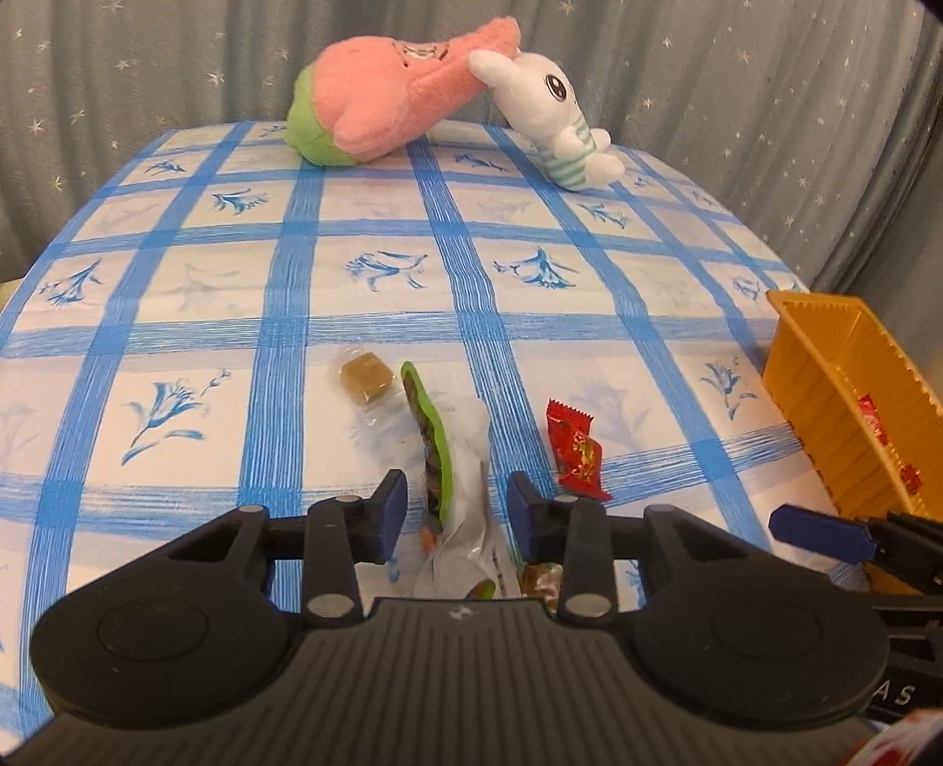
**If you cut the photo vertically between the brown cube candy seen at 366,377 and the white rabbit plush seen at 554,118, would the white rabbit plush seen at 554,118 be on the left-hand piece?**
no

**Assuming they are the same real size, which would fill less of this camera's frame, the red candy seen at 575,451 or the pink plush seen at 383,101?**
the pink plush

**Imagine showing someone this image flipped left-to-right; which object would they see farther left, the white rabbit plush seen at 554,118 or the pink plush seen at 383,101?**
the white rabbit plush

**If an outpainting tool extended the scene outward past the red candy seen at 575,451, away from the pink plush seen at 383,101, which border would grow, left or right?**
right

